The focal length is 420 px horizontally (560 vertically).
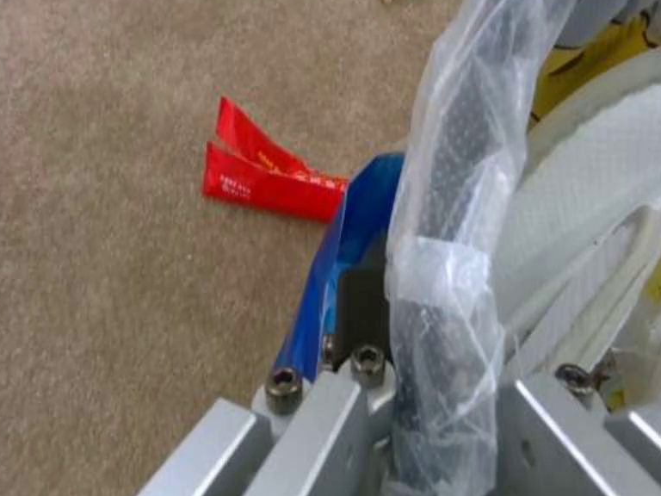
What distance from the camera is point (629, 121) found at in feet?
0.460

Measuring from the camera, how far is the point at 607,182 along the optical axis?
146 millimetres

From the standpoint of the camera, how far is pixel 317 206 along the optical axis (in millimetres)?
407

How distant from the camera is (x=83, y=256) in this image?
15.13 inches

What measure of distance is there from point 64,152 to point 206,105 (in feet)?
0.435

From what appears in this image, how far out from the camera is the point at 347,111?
1.543ft

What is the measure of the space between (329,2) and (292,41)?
2.63 inches

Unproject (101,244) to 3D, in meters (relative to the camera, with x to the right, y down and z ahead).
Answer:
(-0.204, -0.002, 0.389)

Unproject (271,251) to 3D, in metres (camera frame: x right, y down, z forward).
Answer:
(-0.056, 0.003, 0.412)

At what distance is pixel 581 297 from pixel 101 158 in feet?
1.353

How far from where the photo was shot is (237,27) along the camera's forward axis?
0.479 m

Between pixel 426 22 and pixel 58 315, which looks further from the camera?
pixel 426 22

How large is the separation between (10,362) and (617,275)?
1.378 ft

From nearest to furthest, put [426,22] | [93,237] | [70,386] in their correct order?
[70,386]
[93,237]
[426,22]

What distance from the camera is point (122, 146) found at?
16.47 inches

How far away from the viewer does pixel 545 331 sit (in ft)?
0.458

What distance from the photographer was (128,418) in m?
0.354

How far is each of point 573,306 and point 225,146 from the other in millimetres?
331

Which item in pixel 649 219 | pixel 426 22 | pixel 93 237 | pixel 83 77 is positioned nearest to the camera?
pixel 649 219

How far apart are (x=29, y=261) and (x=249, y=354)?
7.68 inches

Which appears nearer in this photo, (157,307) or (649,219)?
(649,219)

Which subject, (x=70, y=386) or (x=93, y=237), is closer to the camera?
(x=70, y=386)

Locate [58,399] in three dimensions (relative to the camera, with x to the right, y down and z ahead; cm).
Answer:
(-21.8, 9.2, 35.0)
